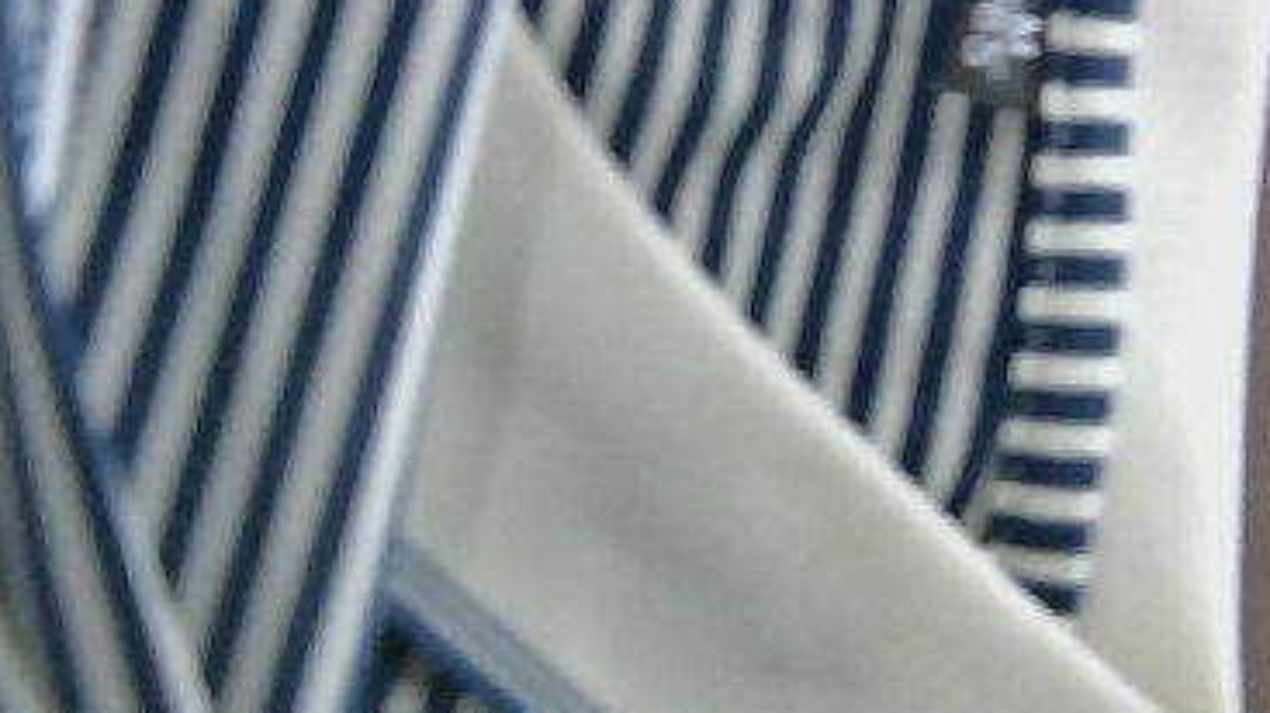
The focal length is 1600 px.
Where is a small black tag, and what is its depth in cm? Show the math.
Position in the image: (987, 57)
Edge pixels: (946, 16), (1044, 40)
Size in pixels = √((1044 - 946)² + (40 - 16)²) = 101 px
Physical size ≈ 1.0 cm
Distance from the camera = focal length × physical size / size in pixels = 1600 × 1.0 / 101 = 15.8 cm
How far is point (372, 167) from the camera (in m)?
0.14
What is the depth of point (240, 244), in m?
0.13
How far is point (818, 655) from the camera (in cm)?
15.3
